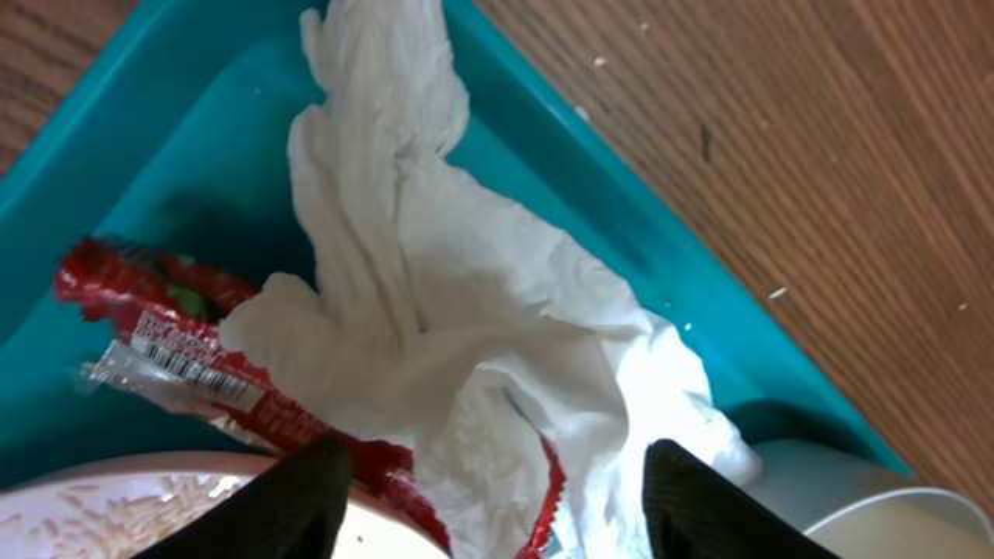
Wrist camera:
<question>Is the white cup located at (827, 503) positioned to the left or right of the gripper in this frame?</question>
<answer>Right.</answer>
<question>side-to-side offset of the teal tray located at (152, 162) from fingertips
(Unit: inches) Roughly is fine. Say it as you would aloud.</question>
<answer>Three inches to the left.</answer>
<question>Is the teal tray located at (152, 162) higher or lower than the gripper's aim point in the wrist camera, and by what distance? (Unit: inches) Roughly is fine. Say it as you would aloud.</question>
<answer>Two inches up.</answer>
